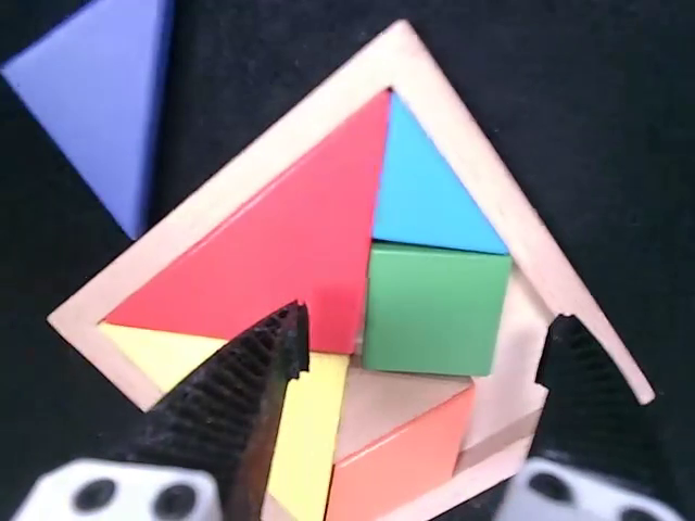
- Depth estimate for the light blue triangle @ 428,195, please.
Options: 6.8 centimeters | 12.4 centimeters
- 12.4 centimeters
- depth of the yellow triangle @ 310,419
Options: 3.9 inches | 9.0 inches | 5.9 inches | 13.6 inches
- 5.9 inches
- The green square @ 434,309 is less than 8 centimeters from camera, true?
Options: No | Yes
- No
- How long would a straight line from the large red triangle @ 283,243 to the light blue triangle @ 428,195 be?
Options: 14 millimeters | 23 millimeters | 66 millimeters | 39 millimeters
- 39 millimeters
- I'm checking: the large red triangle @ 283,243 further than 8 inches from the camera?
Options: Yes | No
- No
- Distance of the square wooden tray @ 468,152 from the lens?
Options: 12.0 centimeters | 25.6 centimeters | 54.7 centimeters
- 12.0 centimeters
